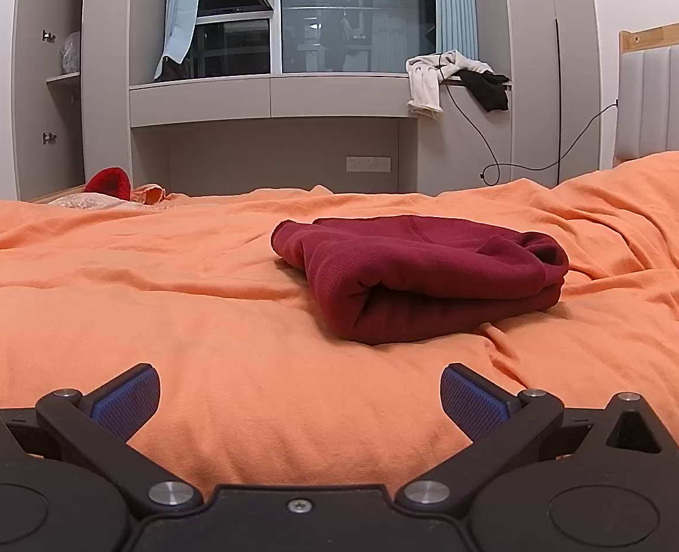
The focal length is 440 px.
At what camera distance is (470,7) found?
211.5 centimetres

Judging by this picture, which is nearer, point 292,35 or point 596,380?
point 596,380

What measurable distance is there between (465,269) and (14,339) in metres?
0.31

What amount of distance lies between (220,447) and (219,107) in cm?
194.9

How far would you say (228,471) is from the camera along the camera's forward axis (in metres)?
0.18

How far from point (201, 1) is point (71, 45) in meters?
0.87

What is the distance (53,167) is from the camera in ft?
6.50

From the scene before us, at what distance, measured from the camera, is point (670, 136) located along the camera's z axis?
1.13 m

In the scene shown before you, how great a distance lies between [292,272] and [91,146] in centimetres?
197.2

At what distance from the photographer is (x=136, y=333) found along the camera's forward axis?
0.25 m

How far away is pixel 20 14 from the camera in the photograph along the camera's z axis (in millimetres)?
1458

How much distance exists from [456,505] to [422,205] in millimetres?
753

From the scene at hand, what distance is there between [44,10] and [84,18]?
310 mm

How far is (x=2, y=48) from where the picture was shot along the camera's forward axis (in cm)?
141.4

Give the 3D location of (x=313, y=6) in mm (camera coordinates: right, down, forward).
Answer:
(-144, -1749, 2451)

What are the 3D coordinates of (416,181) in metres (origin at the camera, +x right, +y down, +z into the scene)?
(0.361, -0.435, 1.982)

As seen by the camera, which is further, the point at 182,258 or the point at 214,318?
the point at 182,258

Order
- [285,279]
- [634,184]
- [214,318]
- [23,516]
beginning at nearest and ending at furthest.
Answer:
1. [23,516]
2. [214,318]
3. [285,279]
4. [634,184]

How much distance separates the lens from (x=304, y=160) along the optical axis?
95.45 inches

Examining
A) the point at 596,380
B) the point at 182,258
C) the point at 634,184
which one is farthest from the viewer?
the point at 634,184

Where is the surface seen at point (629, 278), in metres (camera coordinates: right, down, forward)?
(0.325, 0.003, 0.410)

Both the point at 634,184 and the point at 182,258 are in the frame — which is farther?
the point at 634,184

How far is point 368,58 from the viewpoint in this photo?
2590mm
